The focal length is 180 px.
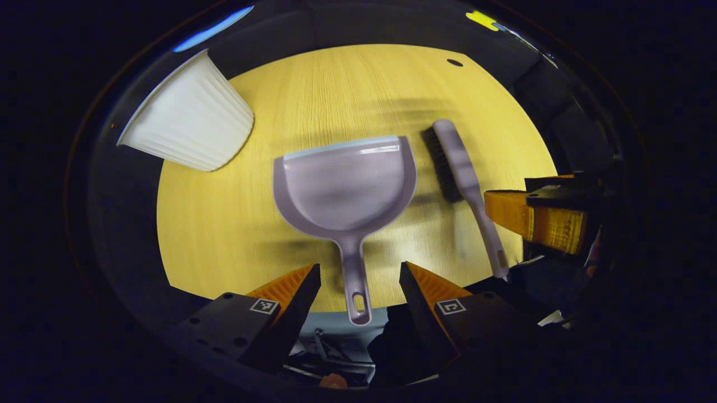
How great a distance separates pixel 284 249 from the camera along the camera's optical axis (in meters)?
0.193

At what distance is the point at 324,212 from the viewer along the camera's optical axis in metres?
0.194

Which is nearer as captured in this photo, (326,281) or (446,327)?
(446,327)

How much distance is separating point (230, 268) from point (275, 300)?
19.0cm

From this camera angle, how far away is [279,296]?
8.1 cm

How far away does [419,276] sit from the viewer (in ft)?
0.346

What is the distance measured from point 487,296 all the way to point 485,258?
156 millimetres

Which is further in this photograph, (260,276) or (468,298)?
(260,276)

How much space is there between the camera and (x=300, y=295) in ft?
0.298

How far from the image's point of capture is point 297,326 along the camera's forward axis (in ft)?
0.246

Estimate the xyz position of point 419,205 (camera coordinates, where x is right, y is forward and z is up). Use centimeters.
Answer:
(7.0, 19.4, -0.6)

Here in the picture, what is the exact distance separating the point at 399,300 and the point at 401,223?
0.107 m

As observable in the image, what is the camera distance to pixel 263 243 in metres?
0.195

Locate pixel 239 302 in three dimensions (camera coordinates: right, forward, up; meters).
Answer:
(-0.061, 0.062, -0.059)

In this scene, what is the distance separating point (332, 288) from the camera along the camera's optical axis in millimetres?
185

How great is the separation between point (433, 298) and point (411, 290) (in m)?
0.027

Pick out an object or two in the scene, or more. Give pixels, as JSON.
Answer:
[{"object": "table", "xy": [224, 235]}, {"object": "dustpan", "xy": [344, 186]}]

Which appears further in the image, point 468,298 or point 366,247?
point 366,247
